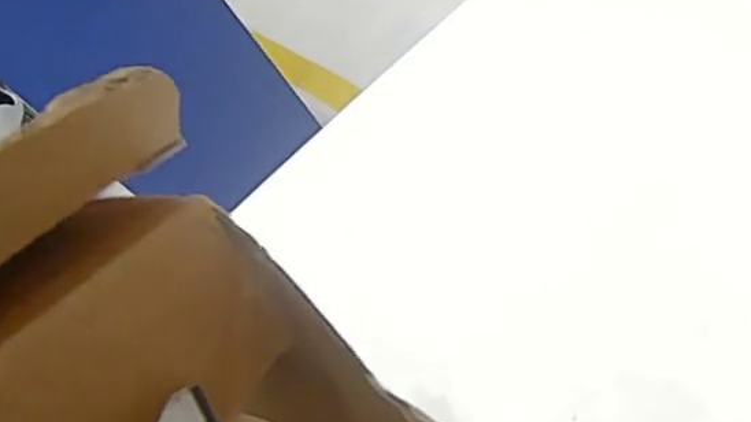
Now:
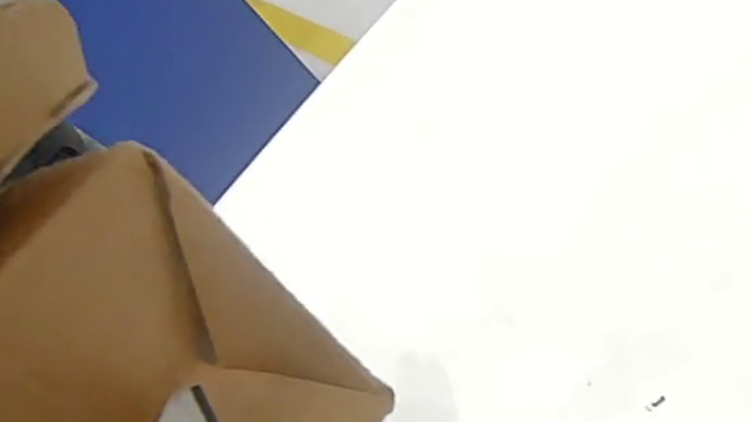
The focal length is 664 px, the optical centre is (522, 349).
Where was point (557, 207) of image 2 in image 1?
[556, 257]
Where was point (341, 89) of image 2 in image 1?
[352, 130]
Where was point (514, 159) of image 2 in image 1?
[517, 210]
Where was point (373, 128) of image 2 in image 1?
[381, 169]
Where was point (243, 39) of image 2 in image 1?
[247, 72]
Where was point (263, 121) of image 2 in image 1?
[258, 152]
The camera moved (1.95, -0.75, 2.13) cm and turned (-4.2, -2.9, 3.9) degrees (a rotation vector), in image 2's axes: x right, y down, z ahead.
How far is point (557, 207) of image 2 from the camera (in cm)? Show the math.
Match in image 1: (556, 257)
Lens distortion: small
Corrected for the turn = (556, 257) rotated by (4.2, 2.9, -3.9) degrees = (582, 203)
Disparity in x = 582 - 557 = 25 px
Pixels from centre = 582 - 522 = 60 px
Depth = (focal length · move right - pixels from centre · move ahead) / disparity = (664 · 1.95 - 60 · 2.13) / 25 = (1294.8 - 127.8) / 25 = 1167 / 25 = 46.7 cm
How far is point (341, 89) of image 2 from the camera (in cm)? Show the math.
Match in image 1: (352, 130)
Lens distortion: small
Corrected for the turn = (352, 130) rotated by (4.2, 2.9, -3.9) degrees = (367, 89)
Disparity in x = 367 - 341 = 26 px
Pixels from centre = 367 - 522 = -155 px
Depth = (focal length · move right - pixels from centre · move ahead) / disparity = (664 · 1.95 - (-155) · 2.13) / 26 = (1294.8 - (-330.15)) / 26 = 1624.95 / 26 = 62.5 cm
